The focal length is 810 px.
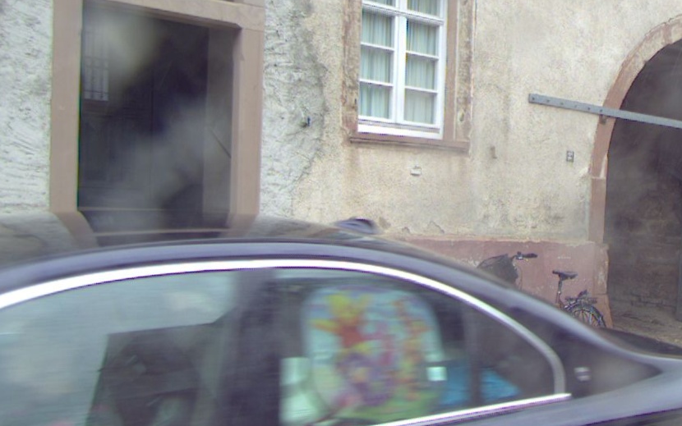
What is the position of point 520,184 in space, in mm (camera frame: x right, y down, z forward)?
(1741, -272, 7706)

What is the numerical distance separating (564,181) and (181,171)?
3.75m

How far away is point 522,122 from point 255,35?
281 centimetres

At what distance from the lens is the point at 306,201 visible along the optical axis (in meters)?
6.53

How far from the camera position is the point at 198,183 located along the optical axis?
7.96 m

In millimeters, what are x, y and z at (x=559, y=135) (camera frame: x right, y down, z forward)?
(2208, -759, 7971)

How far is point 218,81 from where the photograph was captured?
25.5 ft

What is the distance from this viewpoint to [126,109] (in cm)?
776

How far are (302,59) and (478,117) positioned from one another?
1.87 metres

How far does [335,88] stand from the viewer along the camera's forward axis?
6658mm

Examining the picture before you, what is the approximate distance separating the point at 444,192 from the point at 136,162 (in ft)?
9.28

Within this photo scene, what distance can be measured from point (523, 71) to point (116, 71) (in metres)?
3.77

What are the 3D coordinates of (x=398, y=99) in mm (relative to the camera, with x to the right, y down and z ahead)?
(518, -960, 7194)

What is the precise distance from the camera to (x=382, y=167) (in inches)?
272

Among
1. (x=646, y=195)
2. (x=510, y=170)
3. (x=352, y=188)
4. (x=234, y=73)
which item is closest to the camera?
(x=234, y=73)

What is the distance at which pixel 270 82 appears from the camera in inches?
251

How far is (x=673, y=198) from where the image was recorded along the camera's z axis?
11900mm

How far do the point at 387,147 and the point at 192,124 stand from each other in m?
2.13

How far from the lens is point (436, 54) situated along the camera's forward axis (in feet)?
24.4

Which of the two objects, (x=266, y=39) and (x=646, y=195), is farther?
(x=646, y=195)

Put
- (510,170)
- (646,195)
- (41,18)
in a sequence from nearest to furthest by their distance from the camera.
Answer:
(41,18)
(510,170)
(646,195)

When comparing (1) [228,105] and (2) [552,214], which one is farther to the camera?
(2) [552,214]

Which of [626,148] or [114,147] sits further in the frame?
[626,148]
